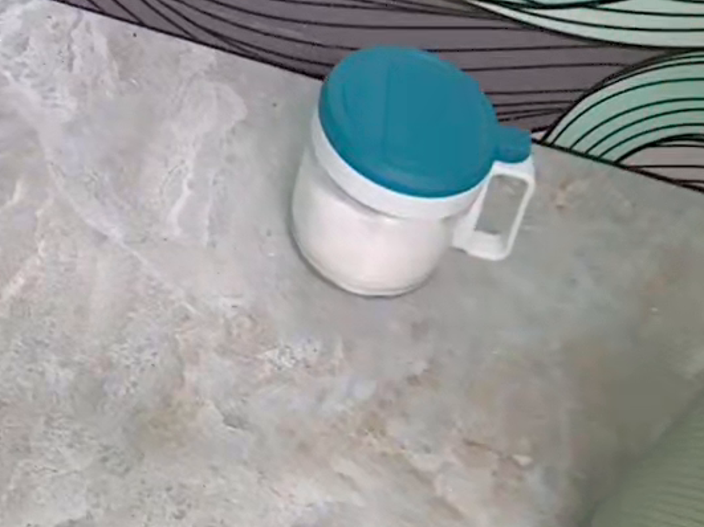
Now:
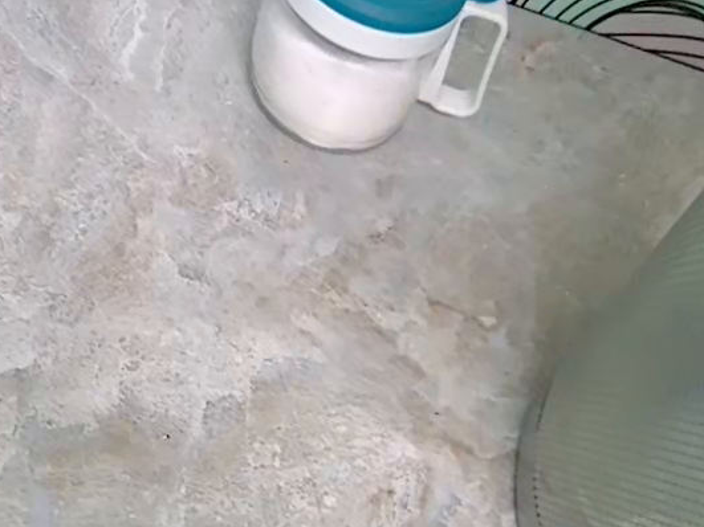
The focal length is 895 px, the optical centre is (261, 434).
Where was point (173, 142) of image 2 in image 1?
[218, 294]
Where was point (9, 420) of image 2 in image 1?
out of view
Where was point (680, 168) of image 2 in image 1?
out of view
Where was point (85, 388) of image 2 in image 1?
out of view
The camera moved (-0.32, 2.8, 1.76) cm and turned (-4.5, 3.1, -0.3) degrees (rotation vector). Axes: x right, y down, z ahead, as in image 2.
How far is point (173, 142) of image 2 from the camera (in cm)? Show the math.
In image 1: (218, 294)
Lens distortion: small, but non-square pixels can throw off triangulation
Depth ≈ 41.2 cm
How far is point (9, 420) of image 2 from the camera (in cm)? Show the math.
In image 1: out of view, so can't triangulate
Depth ≈ 33.9 cm
